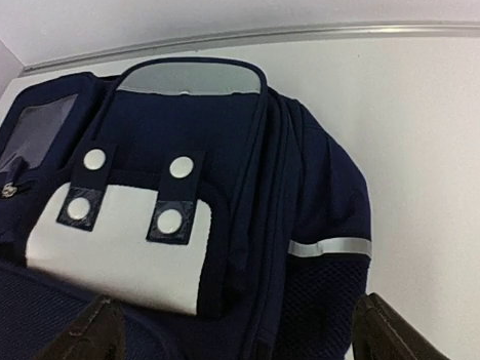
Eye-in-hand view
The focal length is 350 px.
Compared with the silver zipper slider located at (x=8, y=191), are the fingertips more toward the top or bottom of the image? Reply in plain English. The fingertips are closer to the bottom edge than the silver zipper slider located at (x=8, y=191).
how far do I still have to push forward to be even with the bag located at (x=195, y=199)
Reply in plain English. I'd say 8.8 centimeters.
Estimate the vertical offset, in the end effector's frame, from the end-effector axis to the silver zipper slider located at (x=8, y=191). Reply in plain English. Shift 4.6 centimeters down.
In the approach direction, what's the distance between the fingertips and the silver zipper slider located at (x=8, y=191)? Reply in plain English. Looks like 11.7 centimeters.
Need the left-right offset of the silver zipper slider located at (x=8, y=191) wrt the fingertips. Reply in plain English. Best guess: 17.5 centimeters left.
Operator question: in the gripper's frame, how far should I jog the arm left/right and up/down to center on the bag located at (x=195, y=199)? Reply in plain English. The gripper should go 2.8 centimeters left and 2.4 centimeters down.
